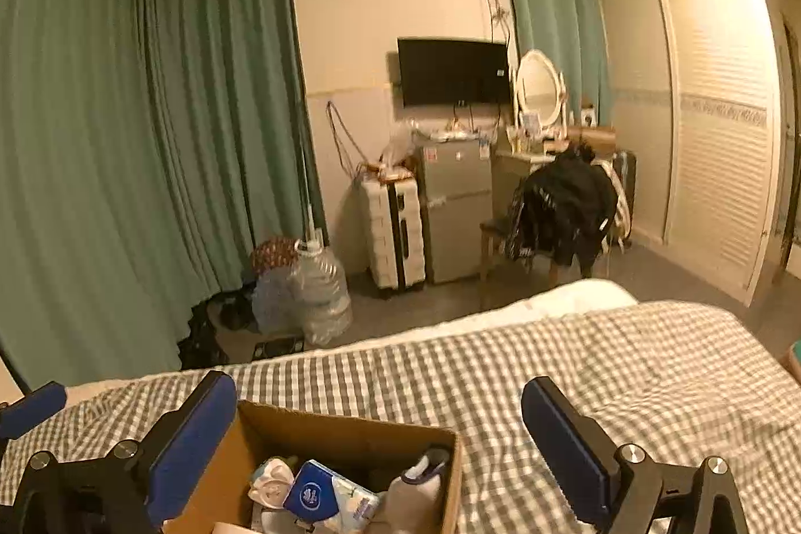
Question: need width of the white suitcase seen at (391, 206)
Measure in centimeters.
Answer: Approximately 28.4 cm

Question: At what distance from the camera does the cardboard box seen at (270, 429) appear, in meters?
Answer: Approximately 0.302 m

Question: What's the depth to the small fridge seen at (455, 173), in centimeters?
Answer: Approximately 175.5 cm

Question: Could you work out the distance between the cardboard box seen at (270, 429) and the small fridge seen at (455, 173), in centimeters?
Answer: Approximately 167.3 cm

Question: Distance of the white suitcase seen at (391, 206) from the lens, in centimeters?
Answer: Approximately 171.5 cm

